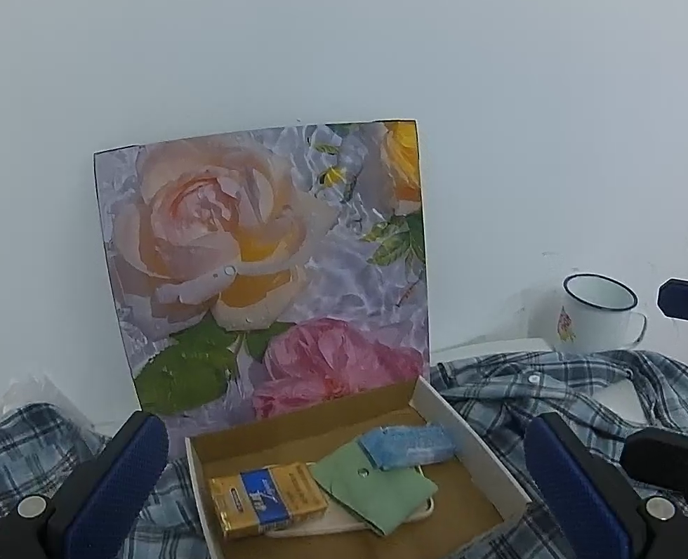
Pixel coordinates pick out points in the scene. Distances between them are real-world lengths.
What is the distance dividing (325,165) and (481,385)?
10.89 inches

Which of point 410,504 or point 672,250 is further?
point 672,250

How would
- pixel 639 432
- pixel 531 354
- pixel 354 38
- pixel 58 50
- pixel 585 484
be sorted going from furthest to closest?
pixel 531 354, pixel 354 38, pixel 58 50, pixel 639 432, pixel 585 484

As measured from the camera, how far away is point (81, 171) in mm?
323

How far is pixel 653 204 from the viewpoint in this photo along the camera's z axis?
0.623 m

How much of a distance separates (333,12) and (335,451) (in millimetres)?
407

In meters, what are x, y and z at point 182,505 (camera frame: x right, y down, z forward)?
(-0.136, 0.189, 0.308)

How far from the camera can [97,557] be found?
0.065 metres

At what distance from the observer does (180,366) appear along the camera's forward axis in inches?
14.50

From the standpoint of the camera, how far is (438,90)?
16.44 inches

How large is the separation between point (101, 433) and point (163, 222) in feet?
0.867

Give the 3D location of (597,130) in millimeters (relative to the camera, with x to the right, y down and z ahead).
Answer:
(366, -217, 518)

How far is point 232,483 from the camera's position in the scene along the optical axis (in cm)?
31.0

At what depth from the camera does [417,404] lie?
431 millimetres

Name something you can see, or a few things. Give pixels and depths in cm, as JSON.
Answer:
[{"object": "light blue soft packet", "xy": [411, 445], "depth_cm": 34.7}, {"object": "green cloth pouch", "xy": [379, 491], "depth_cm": 32.5}, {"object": "yellow-blue pack", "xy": [267, 498], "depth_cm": 30.4}, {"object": "enamel mug", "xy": [600, 312], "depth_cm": 45.6}, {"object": "upright floral lid", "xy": [270, 266], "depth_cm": 37.7}, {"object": "open cardboard box", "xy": [488, 466], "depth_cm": 33.5}]

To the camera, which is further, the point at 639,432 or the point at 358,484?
the point at 358,484

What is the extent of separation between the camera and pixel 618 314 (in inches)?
17.69

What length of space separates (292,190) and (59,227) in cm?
22.2
